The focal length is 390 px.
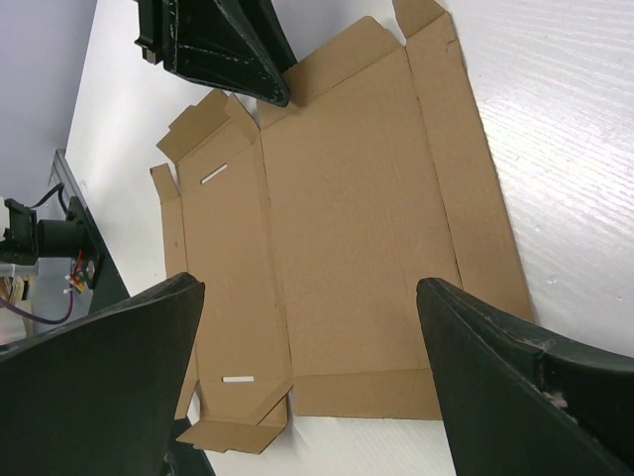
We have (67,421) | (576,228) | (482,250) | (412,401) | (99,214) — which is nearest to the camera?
(67,421)

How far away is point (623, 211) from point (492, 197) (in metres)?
0.054

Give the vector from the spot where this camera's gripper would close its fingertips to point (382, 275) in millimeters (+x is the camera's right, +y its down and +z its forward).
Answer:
(45, 7, 94)

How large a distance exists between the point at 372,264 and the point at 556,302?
0.341ft

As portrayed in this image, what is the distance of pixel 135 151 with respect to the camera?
0.531 meters

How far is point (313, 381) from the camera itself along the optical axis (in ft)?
0.919

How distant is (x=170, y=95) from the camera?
0.463m

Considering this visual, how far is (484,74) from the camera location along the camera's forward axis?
0.673 ft

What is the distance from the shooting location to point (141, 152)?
1.697ft

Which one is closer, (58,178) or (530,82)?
(530,82)

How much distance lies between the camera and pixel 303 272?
29.3cm

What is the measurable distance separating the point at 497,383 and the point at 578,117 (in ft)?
0.484

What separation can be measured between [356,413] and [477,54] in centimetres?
22.5

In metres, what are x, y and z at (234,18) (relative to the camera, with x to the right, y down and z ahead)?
(-0.050, -0.135, 0.241)

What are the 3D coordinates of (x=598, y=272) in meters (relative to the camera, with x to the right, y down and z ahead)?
(0.123, 0.016, 0.167)

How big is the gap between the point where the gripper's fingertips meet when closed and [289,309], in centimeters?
15.8

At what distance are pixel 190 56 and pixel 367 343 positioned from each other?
0.226 metres

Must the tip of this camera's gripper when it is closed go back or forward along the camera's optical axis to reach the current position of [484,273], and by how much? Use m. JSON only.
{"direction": "forward", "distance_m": 0.051}

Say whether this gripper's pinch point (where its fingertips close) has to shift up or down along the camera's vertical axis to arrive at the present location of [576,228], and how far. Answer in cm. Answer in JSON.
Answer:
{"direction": "up", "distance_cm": 2.1}

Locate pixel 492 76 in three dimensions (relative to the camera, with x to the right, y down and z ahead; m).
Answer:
(0.094, -0.083, 0.202)

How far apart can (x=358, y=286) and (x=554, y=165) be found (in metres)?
0.131

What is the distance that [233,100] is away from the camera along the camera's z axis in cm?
35.4

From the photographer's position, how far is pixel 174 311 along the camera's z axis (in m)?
0.121

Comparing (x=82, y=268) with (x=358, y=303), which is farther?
(x=82, y=268)

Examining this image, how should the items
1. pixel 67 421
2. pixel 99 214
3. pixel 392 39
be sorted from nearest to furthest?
pixel 67 421
pixel 392 39
pixel 99 214

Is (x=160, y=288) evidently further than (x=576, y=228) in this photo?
No

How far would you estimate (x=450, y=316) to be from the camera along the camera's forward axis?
0.114 meters
